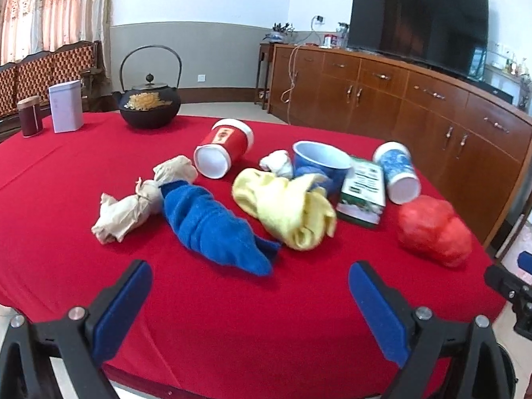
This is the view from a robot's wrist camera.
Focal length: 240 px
Query: If you guide a person facing the camera toward the black iron kettle by clock directions, with 12 straight ahead, is it closer to 3 o'clock or 9 o'clock?
A. 9 o'clock
B. 3 o'clock
Result: B.
Query: Is this statement false or true: the black iron kettle is not to the right of the blue-patterned cup at pixel (398, 171)?
A. false
B. true
Result: B.
